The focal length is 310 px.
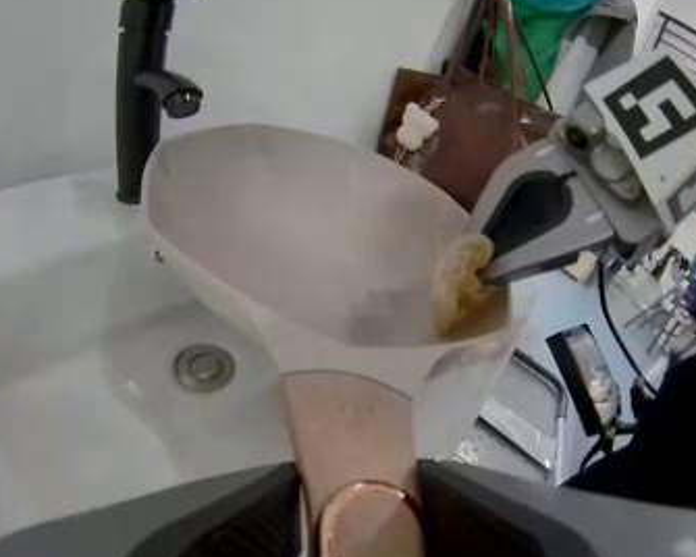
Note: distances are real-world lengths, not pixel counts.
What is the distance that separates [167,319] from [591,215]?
0.386 meters

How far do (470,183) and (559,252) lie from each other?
0.383 m

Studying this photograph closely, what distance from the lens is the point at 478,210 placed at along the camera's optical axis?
23.2 cm

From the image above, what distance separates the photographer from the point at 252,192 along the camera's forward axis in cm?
31.9

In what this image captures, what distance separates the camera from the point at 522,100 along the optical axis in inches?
18.31

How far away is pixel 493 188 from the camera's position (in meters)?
0.228

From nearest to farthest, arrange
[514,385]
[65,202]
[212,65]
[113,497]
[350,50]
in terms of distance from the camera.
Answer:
[113,497], [65,202], [212,65], [350,50], [514,385]

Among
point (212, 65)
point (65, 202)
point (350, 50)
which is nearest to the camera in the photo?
point (65, 202)

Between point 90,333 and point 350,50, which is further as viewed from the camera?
point 350,50

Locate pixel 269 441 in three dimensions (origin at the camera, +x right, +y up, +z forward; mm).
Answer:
(-71, -145, 253)

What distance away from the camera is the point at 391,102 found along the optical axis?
1.887 feet

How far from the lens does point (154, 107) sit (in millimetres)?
231

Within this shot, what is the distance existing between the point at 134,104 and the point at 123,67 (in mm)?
32

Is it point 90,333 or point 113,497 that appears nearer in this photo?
point 113,497

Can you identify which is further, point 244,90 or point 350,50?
point 350,50

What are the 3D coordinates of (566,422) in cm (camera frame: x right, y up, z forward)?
(79.4, -50.5, 92.4)

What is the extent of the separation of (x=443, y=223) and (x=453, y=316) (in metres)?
0.128

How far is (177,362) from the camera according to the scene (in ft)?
0.922

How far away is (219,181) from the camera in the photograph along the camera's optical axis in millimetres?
285

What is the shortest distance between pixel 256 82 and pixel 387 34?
0.260m

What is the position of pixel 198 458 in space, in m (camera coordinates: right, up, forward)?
(-0.127, -0.149, 0.222)

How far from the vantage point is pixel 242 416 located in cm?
26.3

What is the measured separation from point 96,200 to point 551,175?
1.279 ft
